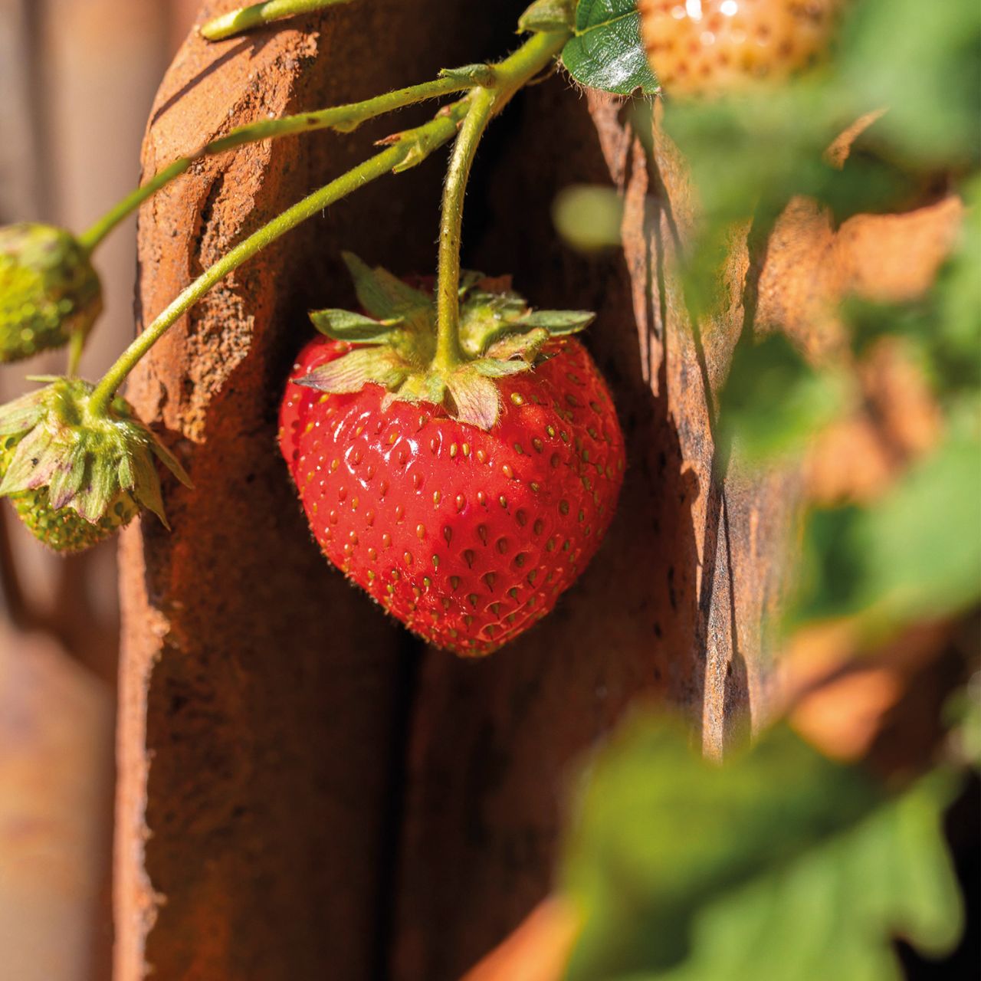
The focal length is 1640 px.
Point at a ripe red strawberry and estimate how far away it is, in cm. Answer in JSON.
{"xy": [459, 493], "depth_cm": 15.3}
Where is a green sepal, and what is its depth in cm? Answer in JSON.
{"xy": [413, 343], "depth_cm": 15.9}
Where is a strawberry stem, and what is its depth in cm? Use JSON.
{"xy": [273, 129], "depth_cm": 13.9}
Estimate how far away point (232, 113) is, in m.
0.16
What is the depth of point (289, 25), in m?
0.16
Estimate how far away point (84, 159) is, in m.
0.21
